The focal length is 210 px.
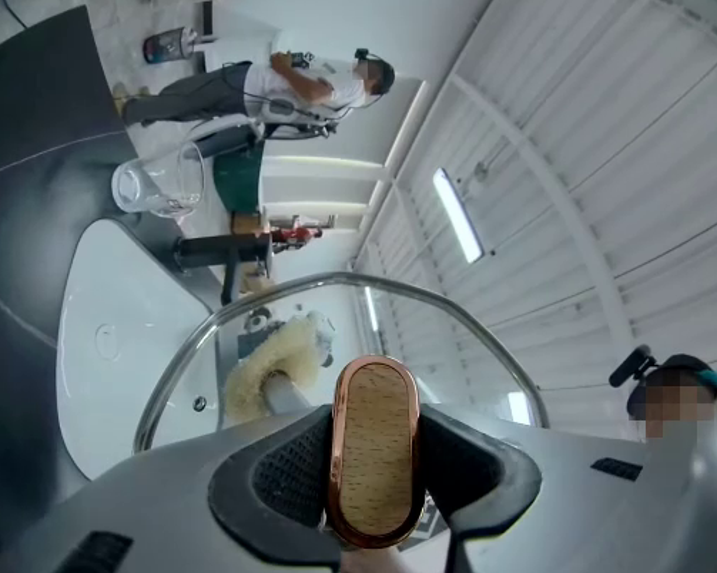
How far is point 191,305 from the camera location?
1.413 ft

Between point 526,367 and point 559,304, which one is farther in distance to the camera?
point 526,367

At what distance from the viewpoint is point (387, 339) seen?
4.201 metres

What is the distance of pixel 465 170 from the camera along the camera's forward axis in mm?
2233

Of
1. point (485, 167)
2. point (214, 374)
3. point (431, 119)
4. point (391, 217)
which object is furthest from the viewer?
point (391, 217)

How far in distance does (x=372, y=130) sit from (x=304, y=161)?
1126mm

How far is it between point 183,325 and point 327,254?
4555 millimetres

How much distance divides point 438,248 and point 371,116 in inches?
81.67

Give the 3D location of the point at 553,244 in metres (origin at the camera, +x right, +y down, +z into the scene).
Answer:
(1.579, -0.366, 1.374)

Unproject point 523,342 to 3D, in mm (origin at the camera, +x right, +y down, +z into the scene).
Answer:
(1548, 518, 1675)

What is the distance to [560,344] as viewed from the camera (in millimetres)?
1326

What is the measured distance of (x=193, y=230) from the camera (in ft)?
5.894

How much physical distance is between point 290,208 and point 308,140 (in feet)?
4.497

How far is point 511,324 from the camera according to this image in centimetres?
181.9

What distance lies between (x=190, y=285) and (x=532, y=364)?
7.824 ft

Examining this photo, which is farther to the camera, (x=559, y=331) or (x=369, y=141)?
(x=369, y=141)

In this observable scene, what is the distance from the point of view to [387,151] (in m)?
3.206

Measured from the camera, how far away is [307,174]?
3.168 meters

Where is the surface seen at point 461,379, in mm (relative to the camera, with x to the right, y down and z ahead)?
(1274, 1162, 2388)

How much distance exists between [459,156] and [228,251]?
112.37 inches

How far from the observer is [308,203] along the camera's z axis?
12.746 ft

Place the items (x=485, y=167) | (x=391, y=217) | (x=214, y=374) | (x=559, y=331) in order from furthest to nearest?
(x=391, y=217) > (x=485, y=167) > (x=559, y=331) > (x=214, y=374)

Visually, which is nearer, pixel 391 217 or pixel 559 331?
pixel 559 331
